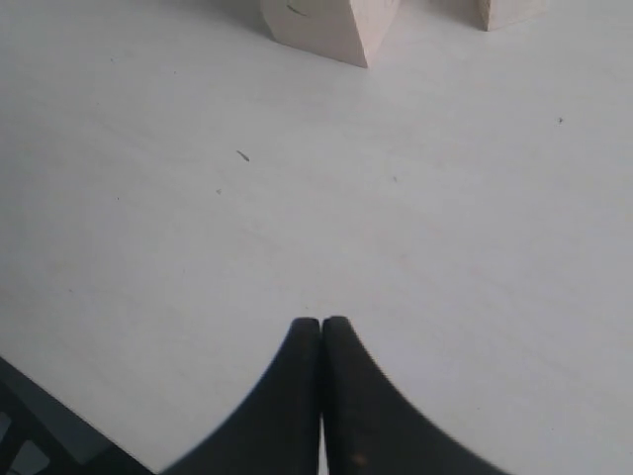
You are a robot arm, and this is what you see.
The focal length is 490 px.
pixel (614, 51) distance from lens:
31.4 centimeters
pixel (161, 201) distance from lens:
37.6 centimeters
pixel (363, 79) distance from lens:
35.7 centimeters
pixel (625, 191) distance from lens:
29.0 centimeters
